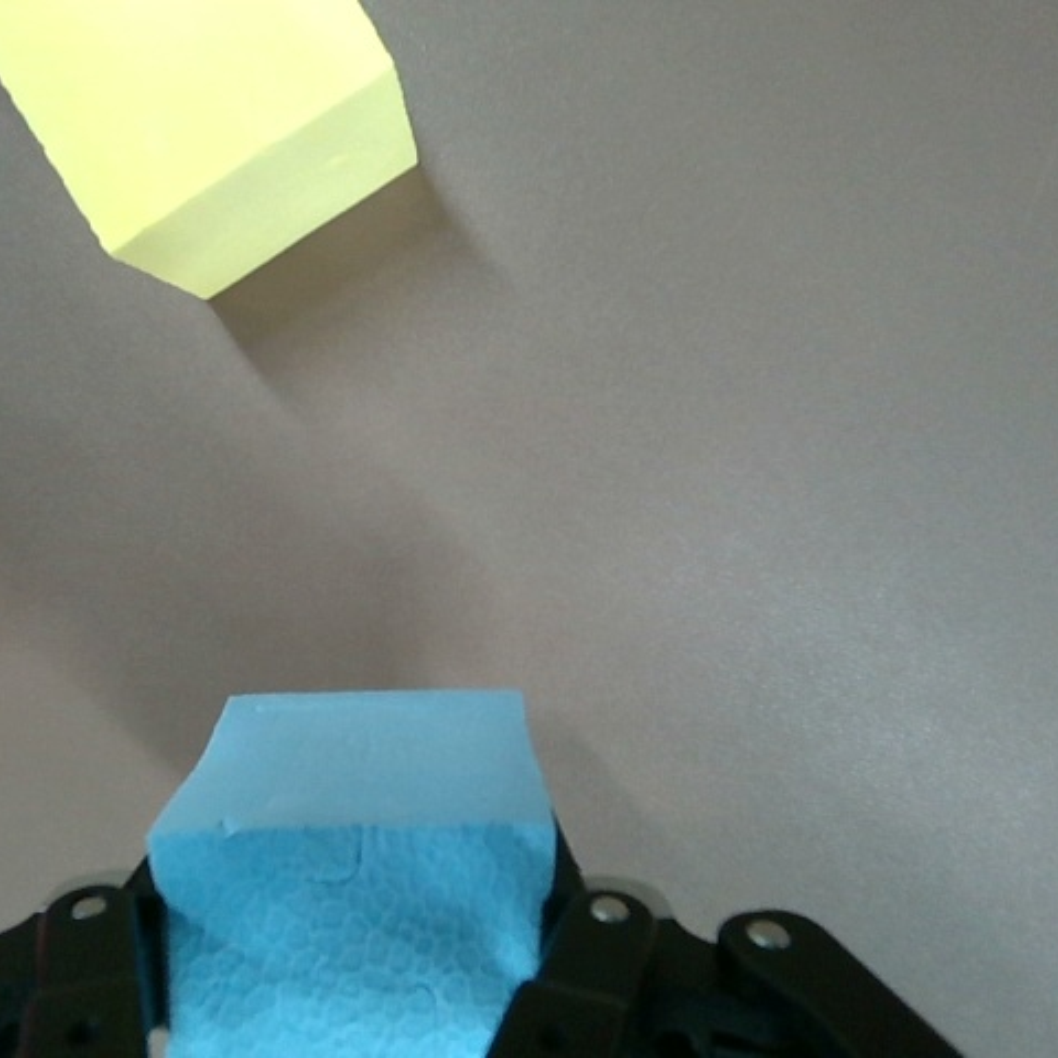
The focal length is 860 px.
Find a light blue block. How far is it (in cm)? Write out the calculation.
Pixel: (351, 854)
Edges: (155, 873), (552, 873)
Size in the image = 552 - 155 = 397 px
Real size ≈ 5.5 cm
Depth = focal length × real size / size in the image = 860 × 5.5 / 397 = 11.9 cm
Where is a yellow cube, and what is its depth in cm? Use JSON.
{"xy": [208, 131], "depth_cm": 14.9}
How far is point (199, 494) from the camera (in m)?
0.219
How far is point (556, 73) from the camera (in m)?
0.200
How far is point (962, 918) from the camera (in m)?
0.220
